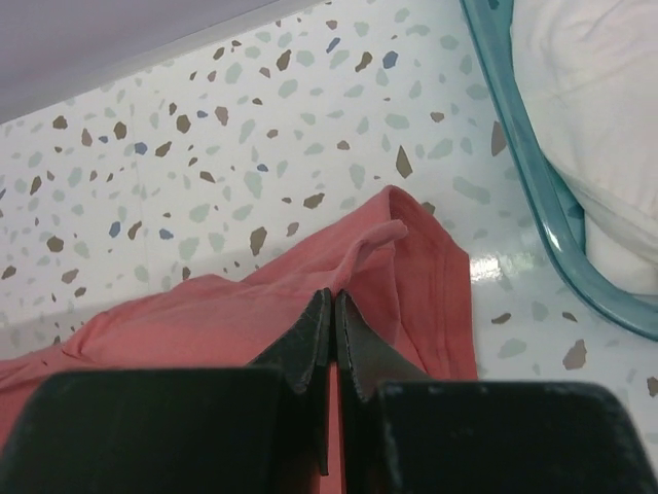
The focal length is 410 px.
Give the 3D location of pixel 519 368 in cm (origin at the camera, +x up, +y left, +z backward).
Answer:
(-8.2, -12.9, -28.5)

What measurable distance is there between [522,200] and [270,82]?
23.6 centimetres

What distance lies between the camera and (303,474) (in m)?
0.06

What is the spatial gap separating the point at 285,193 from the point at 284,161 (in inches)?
1.16

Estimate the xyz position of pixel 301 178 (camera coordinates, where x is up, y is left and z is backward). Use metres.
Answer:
(0.063, 0.030, -0.343)

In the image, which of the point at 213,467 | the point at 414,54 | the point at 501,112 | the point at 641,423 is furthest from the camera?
the point at 414,54

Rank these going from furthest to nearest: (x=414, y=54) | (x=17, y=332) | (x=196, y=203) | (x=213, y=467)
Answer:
1. (x=17, y=332)
2. (x=196, y=203)
3. (x=414, y=54)
4. (x=213, y=467)

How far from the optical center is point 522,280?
29.2 cm

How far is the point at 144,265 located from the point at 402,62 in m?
0.29

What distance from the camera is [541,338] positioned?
0.28 m

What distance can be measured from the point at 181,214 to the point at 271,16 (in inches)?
7.89

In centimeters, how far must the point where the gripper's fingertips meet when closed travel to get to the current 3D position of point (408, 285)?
13.9

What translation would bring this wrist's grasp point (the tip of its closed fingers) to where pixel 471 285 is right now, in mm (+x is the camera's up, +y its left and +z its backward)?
(-6, -101, -151)

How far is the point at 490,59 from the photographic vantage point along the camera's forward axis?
0.777 ft

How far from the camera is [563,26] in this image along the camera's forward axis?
288 mm

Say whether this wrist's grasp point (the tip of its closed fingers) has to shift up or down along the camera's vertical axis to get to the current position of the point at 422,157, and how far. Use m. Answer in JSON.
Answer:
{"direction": "up", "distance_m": 0.094}

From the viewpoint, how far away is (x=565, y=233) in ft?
0.69

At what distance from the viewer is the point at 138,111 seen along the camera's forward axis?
39.3 centimetres

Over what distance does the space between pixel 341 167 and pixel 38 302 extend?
32.6cm

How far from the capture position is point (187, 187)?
14.52 inches

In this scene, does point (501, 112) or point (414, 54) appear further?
point (414, 54)

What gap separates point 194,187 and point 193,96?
9.0 cm

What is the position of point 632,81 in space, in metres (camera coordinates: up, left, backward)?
(0.115, -0.198, -0.267)

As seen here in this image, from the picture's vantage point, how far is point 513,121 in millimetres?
231

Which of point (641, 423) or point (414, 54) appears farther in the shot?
point (414, 54)

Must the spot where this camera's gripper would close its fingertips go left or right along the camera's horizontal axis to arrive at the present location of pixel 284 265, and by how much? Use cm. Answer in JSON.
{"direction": "left", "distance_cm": 3.8}

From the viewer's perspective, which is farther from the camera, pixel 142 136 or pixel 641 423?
pixel 142 136
